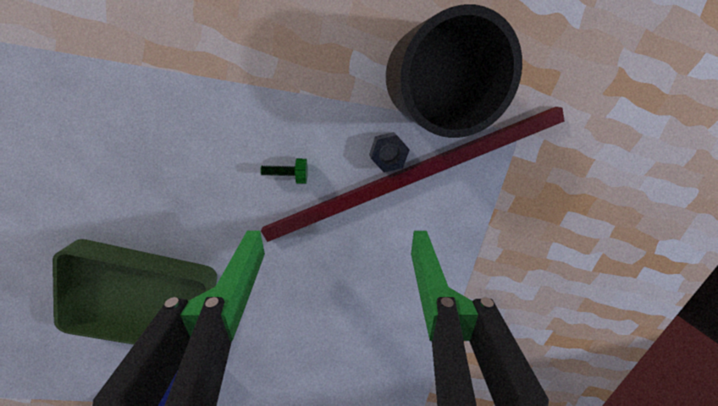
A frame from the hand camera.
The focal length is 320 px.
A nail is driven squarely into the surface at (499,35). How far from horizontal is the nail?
1°

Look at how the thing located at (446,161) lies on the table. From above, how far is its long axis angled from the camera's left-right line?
22°

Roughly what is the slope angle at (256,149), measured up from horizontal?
0°

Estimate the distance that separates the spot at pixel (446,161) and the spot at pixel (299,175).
8.5cm

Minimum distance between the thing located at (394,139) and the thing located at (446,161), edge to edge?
0.4cm

